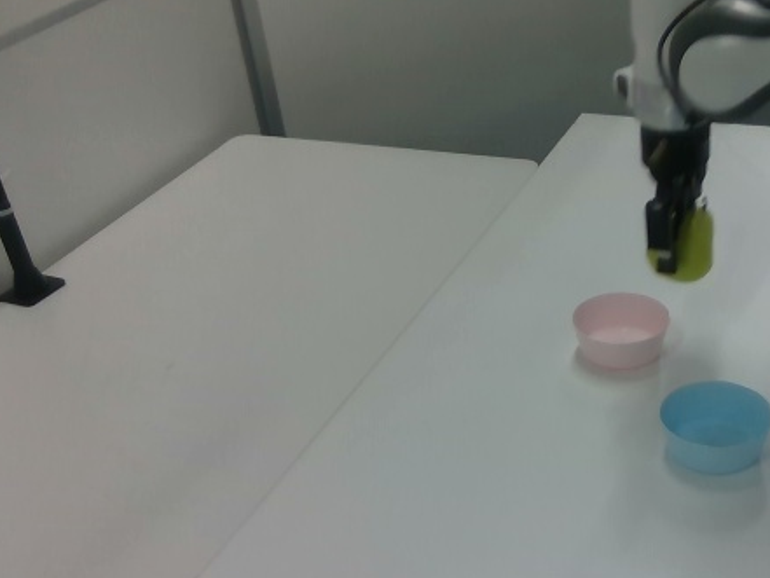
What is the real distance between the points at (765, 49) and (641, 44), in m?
0.176
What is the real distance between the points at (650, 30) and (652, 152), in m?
0.135
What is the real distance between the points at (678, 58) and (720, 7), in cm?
5.5
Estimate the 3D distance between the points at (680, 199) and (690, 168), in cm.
4.4
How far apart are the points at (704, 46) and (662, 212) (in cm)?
22.7
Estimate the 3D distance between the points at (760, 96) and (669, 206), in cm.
20.0
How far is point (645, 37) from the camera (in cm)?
104.1
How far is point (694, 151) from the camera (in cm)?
111.5
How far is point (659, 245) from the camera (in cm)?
116.2
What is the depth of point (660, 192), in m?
1.142
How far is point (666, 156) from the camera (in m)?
1.117
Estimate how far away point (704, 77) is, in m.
0.937
